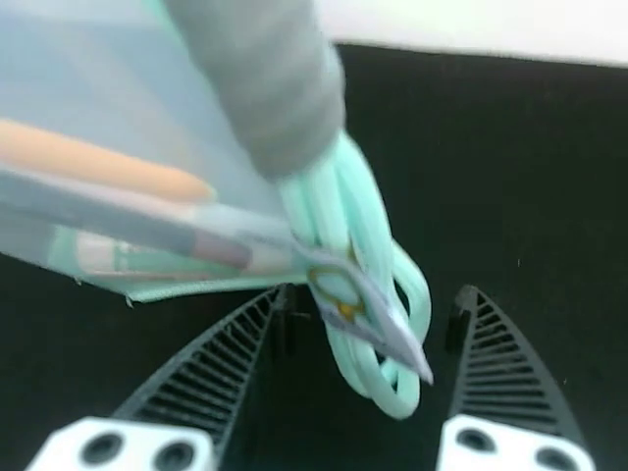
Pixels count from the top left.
Determine whether the spot at pixel (481, 115) or the spot at pixel (360, 352) is closer to the camera.
Answer:
the spot at pixel (360, 352)
Where along the depth axis is the spot at pixel (146, 326), counting from the camera?
Answer:
23.0 cm
Tell me the distance from the viewpoint to the spot at pixel (437, 159).
Answer:
25.6 cm
How far into the scene is the spot at pixel (280, 417), counting from the camera?
Answer:
18.8 cm
